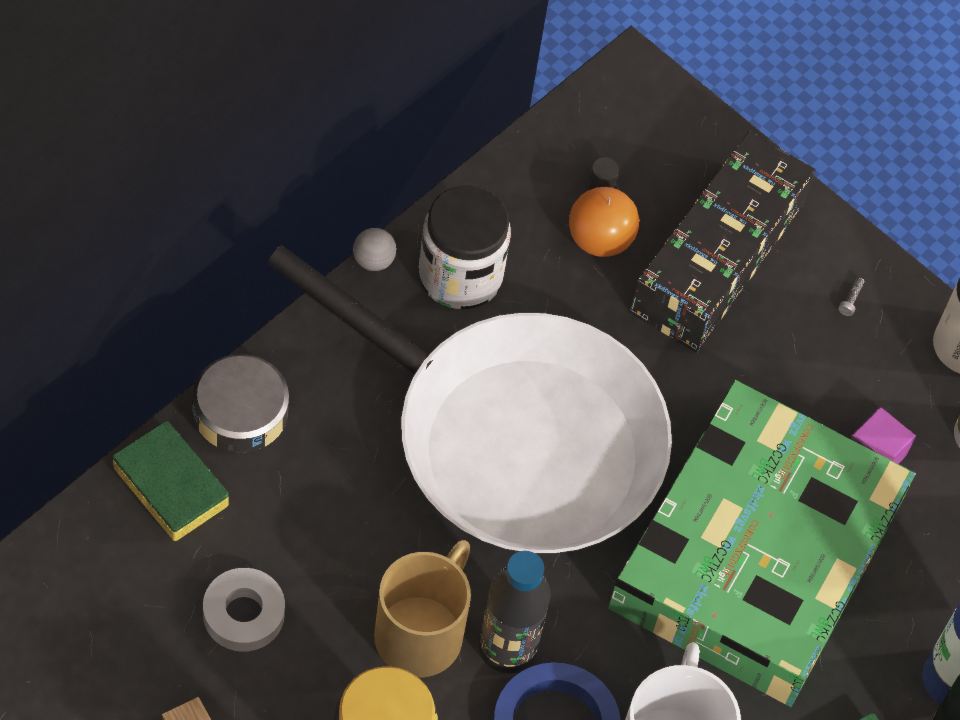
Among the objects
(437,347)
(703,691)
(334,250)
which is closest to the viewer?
(703,691)

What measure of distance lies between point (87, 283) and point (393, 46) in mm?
385

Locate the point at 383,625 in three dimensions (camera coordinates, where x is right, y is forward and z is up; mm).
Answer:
(-81, 2287, -222)

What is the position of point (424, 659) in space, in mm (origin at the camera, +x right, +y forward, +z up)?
(-47, 2302, -252)

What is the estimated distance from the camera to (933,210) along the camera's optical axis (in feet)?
11.415

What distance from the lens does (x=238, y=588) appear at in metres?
2.342

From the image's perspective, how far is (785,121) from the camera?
11.575 ft

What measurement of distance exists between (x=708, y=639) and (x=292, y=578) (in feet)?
1.192

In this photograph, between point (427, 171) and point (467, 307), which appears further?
point (427, 171)

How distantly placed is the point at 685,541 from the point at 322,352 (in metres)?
0.383

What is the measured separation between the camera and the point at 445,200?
2456 millimetres

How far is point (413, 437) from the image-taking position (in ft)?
7.919

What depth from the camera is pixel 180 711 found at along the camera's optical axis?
7.437 feet

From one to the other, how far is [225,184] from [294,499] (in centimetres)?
30.8

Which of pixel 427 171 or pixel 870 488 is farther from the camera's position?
pixel 427 171

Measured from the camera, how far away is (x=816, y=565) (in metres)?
2.349

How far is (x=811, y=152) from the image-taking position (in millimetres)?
3508
